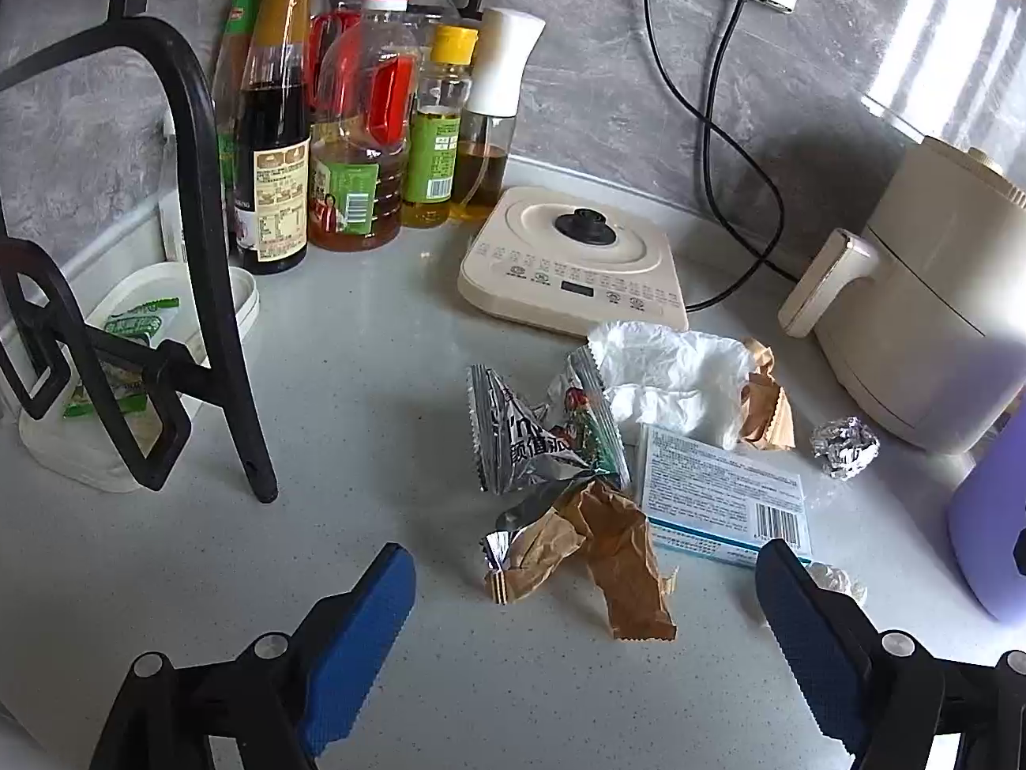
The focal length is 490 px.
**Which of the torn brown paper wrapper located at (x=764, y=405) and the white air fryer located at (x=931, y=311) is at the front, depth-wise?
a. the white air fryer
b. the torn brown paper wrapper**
b

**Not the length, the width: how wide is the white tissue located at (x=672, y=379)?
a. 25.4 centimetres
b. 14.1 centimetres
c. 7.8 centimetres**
c

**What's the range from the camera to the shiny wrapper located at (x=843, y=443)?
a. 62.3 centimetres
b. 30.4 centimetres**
b

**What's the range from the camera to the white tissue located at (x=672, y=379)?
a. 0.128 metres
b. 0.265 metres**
b

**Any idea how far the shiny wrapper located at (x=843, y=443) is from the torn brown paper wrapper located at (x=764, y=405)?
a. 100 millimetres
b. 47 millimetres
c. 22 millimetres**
a

